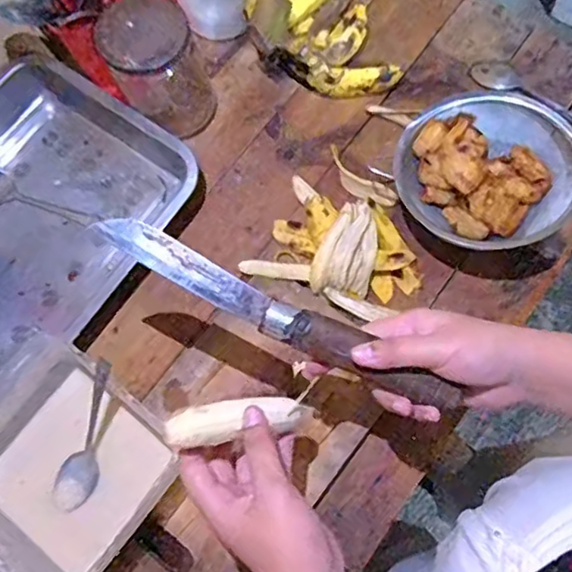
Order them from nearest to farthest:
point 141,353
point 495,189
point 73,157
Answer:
1. point 495,189
2. point 141,353
3. point 73,157

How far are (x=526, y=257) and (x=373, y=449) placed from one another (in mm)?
248

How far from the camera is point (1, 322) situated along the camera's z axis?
629 mm

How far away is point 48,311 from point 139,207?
13.4 cm

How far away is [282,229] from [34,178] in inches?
10.63

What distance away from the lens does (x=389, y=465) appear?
550 mm

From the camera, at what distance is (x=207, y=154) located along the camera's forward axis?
0.655 m

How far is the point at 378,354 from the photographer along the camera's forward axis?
0.381 metres

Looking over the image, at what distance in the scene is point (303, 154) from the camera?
0.645 meters

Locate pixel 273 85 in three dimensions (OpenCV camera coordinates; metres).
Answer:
(-0.013, -0.223, 0.671)

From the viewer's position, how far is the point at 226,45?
697mm

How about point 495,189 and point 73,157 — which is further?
point 73,157

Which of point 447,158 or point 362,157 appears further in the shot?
point 362,157

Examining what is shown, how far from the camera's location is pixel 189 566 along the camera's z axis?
20.81 inches

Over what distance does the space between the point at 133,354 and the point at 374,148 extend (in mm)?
330

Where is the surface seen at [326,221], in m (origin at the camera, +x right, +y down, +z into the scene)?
(0.042, -0.065, 0.603)

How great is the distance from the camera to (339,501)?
0.533 metres

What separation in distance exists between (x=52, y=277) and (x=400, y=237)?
35.4cm

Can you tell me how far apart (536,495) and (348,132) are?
1.353ft

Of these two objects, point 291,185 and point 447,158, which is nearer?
point 447,158

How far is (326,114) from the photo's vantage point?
2.158 feet

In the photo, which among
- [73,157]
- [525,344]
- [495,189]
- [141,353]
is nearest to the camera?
[525,344]

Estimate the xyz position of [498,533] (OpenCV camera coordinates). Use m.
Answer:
(0.140, 0.163, 0.383)
